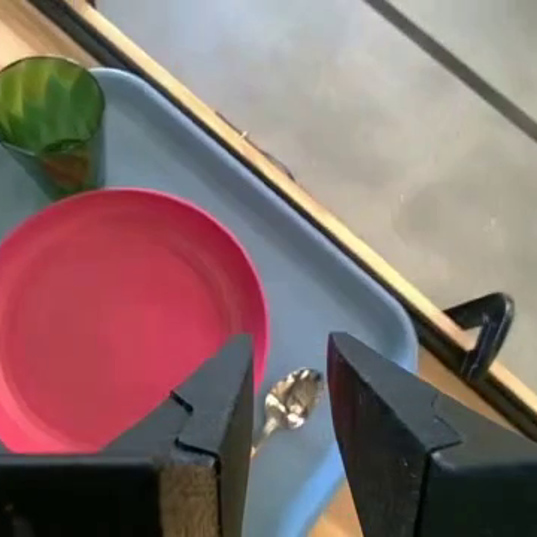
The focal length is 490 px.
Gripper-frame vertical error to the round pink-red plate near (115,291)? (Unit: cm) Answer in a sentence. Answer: For the arm to point straight at the round pink-red plate near (115,291), its up/down shift in the tool frame is 11.8 centimeters down.
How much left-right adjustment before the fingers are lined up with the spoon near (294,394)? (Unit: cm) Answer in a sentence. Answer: In the left-right direction, the spoon near (294,394) is displaced from the claw by 3.1 centimeters to the right.
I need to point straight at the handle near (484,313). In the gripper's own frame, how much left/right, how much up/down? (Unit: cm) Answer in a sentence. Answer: To center the handle near (484,313) on the tool axis, the gripper moves 22.7 centimeters to the right and 15.8 centimeters down.
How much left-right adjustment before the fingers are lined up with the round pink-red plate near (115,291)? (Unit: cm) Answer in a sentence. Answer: In the left-right direction, the round pink-red plate near (115,291) is displaced from the claw by 13.1 centimeters to the left.
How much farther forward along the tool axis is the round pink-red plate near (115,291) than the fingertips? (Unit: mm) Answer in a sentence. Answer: The axial distance from the jaws to the round pink-red plate near (115,291) is 311 millimeters.
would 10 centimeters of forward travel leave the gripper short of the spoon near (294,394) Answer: yep
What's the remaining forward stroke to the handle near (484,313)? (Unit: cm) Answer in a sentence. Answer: Moving straight along its axis, the tool tip reaches the level of the handle near (484,313) after 34.6 centimeters.
